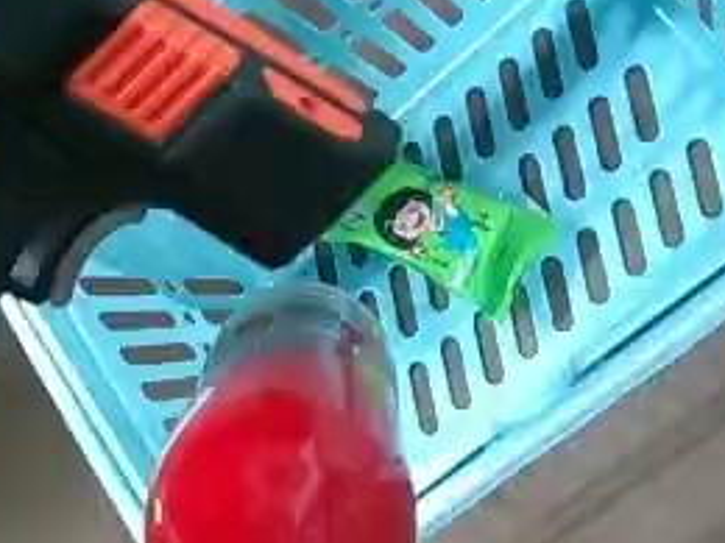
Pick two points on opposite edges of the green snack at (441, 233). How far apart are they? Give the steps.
True size ~ 4.4 cm
Opposite edges: (424, 271), (462, 188)
Size in the image = sqrt((462 - 424)**2 + (271 - 188)**2) = 91 px
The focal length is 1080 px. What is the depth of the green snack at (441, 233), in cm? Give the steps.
Depth = focal length * true size / size in the image = 1080 * 4.4 / 91 = 52.2 cm
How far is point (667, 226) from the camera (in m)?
0.510
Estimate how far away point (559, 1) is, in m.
0.533
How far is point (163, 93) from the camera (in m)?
0.198
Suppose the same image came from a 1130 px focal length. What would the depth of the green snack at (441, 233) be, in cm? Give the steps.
Depth = focal length * true size / size in the image = 1130 * 4.4 / 91 = 54.6 cm
